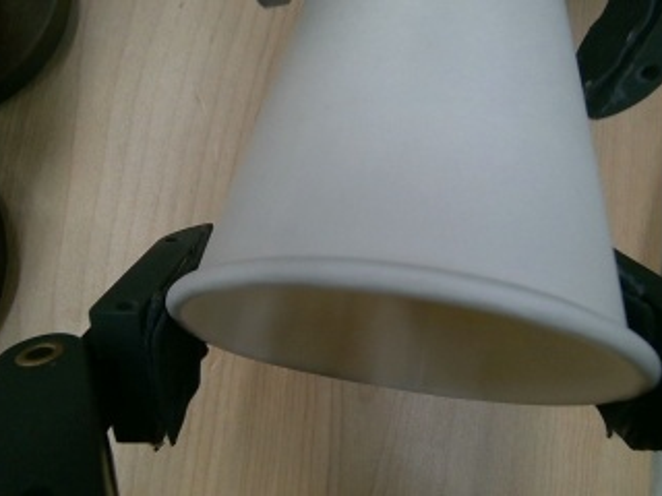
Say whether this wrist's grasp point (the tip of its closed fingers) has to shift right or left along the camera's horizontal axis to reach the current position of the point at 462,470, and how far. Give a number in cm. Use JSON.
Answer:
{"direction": "right", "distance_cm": 4.1}

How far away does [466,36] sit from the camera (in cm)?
6.6

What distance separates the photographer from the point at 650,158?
0.203m

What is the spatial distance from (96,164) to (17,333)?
6.5 cm

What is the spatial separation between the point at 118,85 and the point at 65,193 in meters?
0.045

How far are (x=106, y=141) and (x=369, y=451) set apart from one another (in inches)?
5.92

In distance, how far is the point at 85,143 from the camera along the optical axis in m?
0.163

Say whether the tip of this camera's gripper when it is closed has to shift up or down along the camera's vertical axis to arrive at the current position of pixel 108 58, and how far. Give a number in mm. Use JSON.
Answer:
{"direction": "up", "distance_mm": 73}

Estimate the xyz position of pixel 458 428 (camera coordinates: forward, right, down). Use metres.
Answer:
(0.174, 0.049, 0.070)

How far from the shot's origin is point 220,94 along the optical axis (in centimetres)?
17.3

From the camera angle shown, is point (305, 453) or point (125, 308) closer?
point (125, 308)

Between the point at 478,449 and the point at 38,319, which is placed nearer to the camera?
the point at 38,319

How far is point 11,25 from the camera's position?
15.3cm

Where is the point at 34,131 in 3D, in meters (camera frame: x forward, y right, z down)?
(0.160, -0.107, -0.042)

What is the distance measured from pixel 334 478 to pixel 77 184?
5.58 inches

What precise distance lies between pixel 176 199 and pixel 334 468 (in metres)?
0.115

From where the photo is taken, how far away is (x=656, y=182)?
0.202 m

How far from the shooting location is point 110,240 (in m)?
0.160

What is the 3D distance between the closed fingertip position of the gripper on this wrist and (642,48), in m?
0.068

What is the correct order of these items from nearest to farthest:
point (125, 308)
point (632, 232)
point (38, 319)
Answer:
point (125, 308), point (38, 319), point (632, 232)

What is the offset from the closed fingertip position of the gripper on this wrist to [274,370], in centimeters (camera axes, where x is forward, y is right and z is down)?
(5.3, -3.0, 4.3)

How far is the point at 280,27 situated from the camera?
180mm

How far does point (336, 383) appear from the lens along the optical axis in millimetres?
168

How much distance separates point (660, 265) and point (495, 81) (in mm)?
186

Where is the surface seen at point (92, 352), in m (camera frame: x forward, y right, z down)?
(0.071, -0.038, 0.017)

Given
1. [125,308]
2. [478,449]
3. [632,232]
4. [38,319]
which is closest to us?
[125,308]
